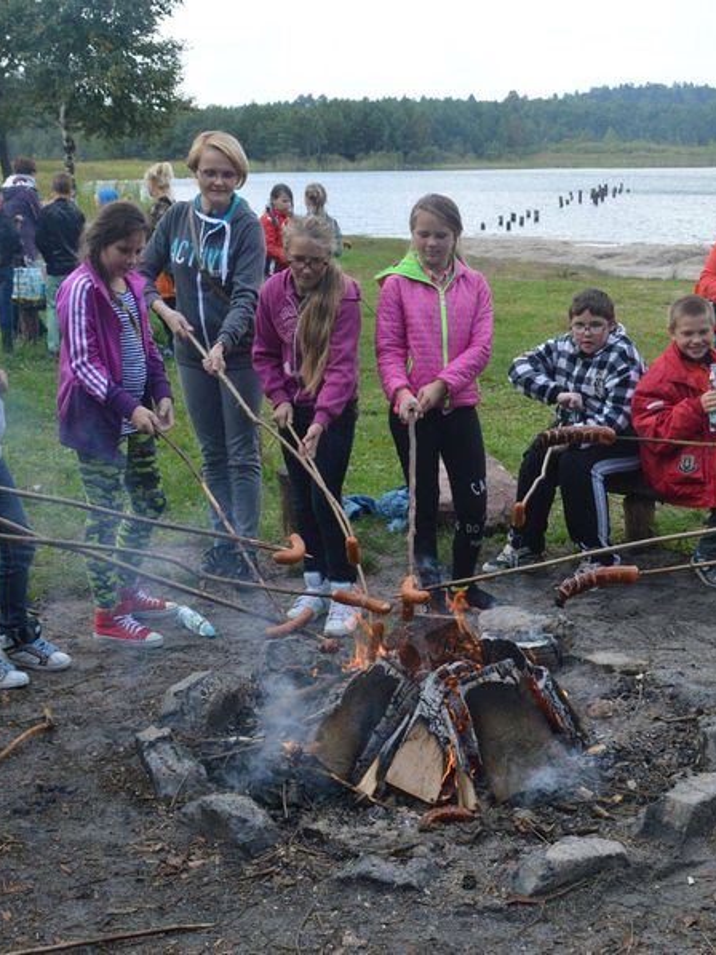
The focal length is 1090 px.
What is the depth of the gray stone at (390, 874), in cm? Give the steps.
Edges: (334, 874), (431, 878)
Actual size: about 30.0 cm
Size in the image = sqrt((431 - 334)^2 + (878 - 874)^2) = 97 px
Distance = focal length * actual size / size in the image = 1090 * 30.0 / 97 = 337.1 cm
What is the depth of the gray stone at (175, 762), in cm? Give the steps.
Edges: (152, 725), (187, 798)
Actual size: about 29.5 cm
Size in the image = sqrt((187 - 152)^2 + (798 - 725)^2) = 81 px
Distance = focal length * actual size / size in the image = 1090 * 29.5 / 81 = 397.0 cm
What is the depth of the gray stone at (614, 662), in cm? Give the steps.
Edges: (583, 656), (648, 668)
Actual size: about 30.3 cm
Size in the image = sqrt((648 - 583)^2 + (668 - 656)^2) = 66 px
Distance = focal length * actual size / size in the image = 1090 * 30.3 / 66 = 500.4 cm
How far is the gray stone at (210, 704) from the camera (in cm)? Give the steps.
Edges: (160, 704), (251, 704)
Actual size: about 37.3 cm
Size in the image = 251 - 160 = 91 px
Distance = focal length * actual size / size in the image = 1090 * 37.3 / 91 = 446.8 cm
